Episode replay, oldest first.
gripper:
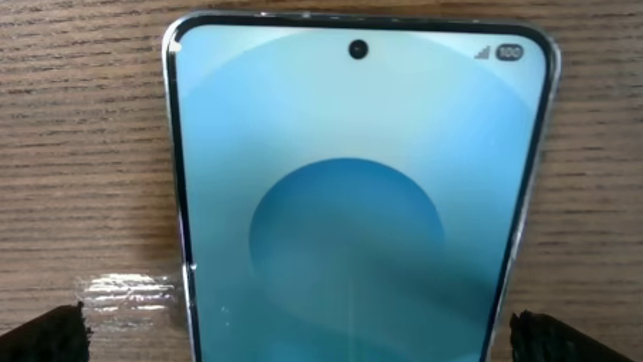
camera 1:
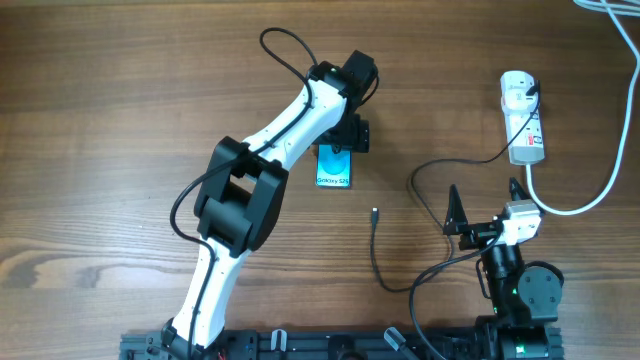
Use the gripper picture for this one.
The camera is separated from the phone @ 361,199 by 4 inches.
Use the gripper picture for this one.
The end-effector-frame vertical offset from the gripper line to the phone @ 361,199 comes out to 1 inch up.
